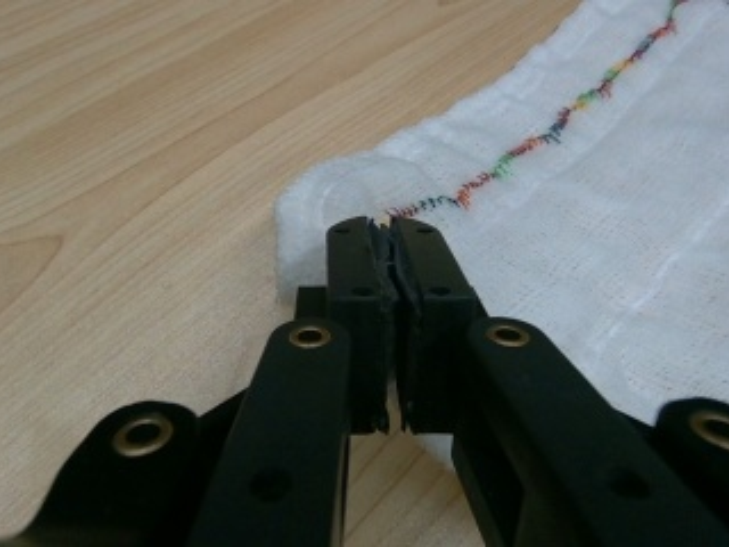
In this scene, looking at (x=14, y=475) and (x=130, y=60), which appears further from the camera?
(x=130, y=60)

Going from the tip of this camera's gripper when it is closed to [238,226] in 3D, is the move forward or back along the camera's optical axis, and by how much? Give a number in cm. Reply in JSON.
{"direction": "forward", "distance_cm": 3.1}

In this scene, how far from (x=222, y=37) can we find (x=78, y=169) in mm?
76

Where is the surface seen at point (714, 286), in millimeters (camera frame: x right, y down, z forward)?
(105, 4, 152)

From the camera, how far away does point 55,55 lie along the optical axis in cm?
17.0

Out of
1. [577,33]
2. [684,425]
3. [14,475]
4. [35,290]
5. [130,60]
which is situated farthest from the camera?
[577,33]

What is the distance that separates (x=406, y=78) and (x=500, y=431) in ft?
0.490

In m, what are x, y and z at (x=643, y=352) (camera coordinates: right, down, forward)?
(0.072, 0.020, 0.129)

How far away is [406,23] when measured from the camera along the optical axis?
19.9 cm

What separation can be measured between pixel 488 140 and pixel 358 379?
11.6cm

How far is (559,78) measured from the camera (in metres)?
0.192

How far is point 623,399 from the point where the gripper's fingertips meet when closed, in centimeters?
5.9

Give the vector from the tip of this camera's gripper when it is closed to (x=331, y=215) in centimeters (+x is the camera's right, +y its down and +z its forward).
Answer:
(-1.5, -2.2, 1.5)

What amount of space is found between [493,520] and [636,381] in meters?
0.070

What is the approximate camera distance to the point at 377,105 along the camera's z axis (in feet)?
0.573

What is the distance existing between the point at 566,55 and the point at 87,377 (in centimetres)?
20.4

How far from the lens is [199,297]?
132mm

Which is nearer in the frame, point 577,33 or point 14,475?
point 14,475

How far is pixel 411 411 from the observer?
3.48 inches

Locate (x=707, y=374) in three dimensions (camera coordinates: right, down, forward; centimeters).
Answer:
(8.9, 2.6, 13.1)

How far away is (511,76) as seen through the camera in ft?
0.623

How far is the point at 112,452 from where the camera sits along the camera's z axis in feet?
0.186

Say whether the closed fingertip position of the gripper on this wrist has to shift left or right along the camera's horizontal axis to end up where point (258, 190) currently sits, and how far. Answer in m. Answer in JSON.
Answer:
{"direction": "left", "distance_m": 0.039}

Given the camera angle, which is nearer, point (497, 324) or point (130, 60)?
point (497, 324)

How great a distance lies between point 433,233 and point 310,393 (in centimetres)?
5.2

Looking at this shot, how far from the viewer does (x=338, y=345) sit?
0.074m

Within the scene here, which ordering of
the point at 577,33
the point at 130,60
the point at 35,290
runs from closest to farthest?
the point at 35,290 < the point at 130,60 < the point at 577,33
